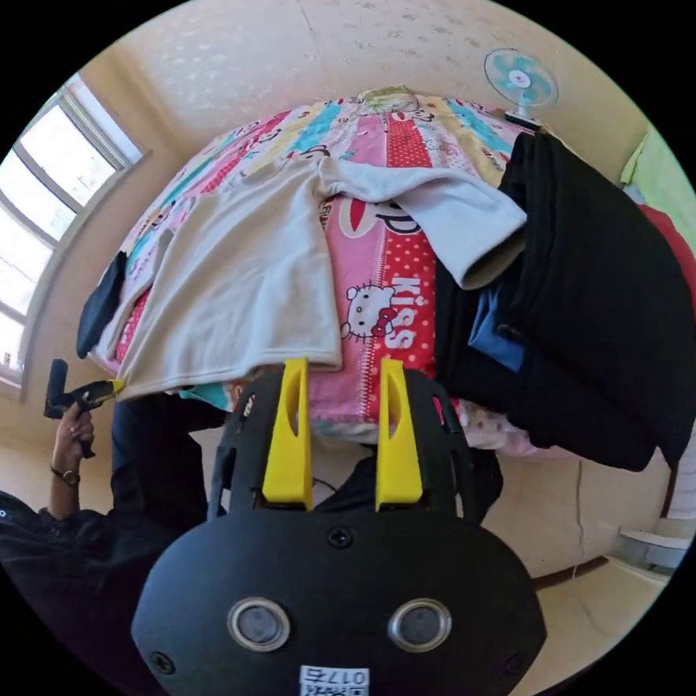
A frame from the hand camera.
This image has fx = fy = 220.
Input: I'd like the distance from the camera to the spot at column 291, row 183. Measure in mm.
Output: 512
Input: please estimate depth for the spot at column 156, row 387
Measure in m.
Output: 0.360
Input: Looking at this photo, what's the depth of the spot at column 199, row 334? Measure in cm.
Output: 37.7
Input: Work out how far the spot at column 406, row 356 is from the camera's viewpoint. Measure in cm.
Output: 29.5
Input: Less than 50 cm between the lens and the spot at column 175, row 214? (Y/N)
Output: N
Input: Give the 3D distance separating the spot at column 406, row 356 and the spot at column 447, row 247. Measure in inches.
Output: 6.3
